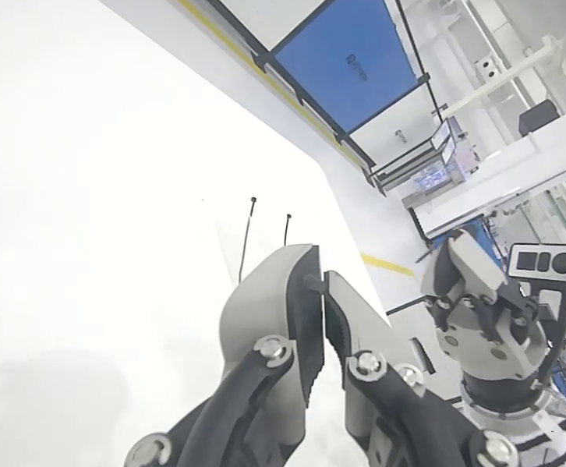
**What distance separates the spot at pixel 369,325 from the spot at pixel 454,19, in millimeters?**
4821

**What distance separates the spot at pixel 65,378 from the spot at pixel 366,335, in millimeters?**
186

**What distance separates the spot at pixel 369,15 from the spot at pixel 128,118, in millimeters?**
2303

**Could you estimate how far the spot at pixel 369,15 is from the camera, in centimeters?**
216.1

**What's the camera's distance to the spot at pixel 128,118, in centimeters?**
33.5

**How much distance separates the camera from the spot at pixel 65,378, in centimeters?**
20.1

